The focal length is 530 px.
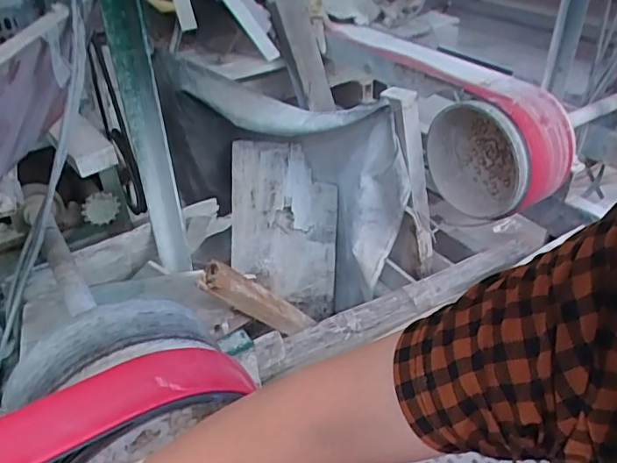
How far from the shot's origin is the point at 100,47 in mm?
970

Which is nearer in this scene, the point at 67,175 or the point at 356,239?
the point at 67,175

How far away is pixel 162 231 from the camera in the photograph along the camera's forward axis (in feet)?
3.56

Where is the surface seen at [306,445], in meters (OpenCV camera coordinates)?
(-0.001, 0.134, 0.330)

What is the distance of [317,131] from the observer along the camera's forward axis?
141.3 cm

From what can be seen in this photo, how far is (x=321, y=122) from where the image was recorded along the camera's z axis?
136.8 centimetres

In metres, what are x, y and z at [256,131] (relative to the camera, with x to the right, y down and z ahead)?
(-0.141, -0.269, 1.428)

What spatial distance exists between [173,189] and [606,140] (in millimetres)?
1342

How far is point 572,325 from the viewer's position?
0.764 feet

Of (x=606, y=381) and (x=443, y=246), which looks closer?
(x=606, y=381)

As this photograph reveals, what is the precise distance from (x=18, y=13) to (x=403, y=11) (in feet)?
4.25

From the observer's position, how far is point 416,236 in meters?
1.39

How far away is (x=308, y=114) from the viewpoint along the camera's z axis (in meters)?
1.39

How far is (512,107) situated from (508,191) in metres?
0.20

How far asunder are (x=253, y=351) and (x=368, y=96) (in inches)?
48.98

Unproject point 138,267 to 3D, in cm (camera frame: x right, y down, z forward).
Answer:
(-36.3, 7.8, 113.3)

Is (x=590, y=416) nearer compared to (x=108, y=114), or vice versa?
(x=590, y=416)

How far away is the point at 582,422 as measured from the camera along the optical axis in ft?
0.78

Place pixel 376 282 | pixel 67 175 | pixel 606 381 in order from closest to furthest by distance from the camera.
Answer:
pixel 606 381, pixel 67 175, pixel 376 282

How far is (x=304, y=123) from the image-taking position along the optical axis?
140.4 cm

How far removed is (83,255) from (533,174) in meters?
0.93

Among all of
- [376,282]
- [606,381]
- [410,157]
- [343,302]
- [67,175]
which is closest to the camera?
[606,381]

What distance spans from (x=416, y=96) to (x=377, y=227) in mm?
337
